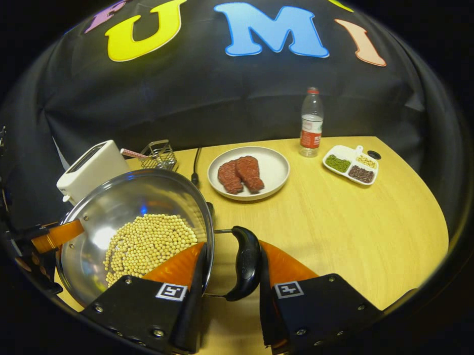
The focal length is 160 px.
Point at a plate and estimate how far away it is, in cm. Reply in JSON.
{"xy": [272, 161], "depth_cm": 43.0}
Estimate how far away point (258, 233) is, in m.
0.276
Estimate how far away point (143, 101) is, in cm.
43.5
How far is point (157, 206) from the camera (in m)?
0.228
